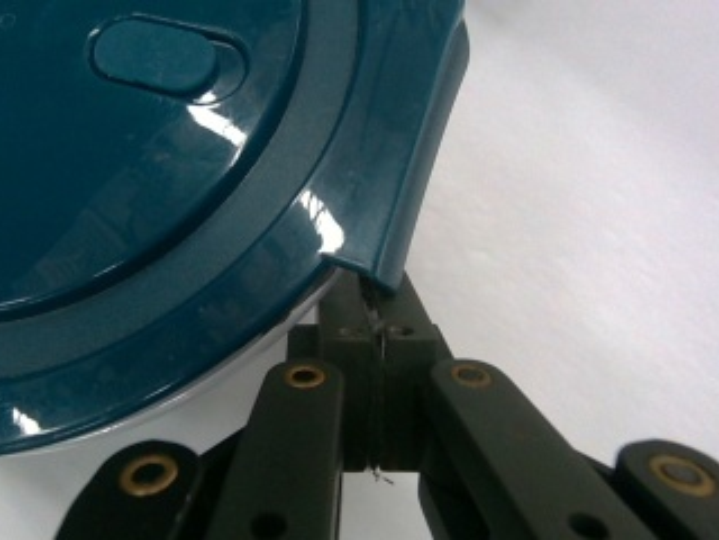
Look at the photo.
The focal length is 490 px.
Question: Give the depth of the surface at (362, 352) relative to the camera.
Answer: 0.08 meters from the camera.

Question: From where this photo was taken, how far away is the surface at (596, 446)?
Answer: Its depth is about 0.15 meters.

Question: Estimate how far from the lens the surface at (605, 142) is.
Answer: Close to 0.17 meters.

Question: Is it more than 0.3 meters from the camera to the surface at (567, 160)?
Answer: No.

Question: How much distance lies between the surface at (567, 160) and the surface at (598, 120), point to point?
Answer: They're about 0.02 meters apart.

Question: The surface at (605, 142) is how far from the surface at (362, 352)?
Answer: That's roughly 0.13 meters.

